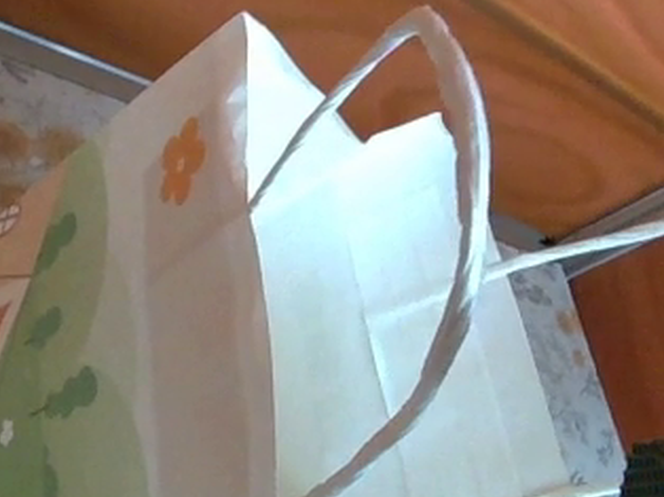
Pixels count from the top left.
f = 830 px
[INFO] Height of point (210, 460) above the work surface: 23.6 cm
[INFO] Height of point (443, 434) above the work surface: 22.7 cm
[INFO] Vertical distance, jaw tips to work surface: 32.0 cm
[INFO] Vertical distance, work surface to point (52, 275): 16.7 cm
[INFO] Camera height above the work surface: 39.3 cm
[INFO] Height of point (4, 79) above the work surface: 0.0 cm
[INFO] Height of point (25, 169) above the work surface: 0.0 cm
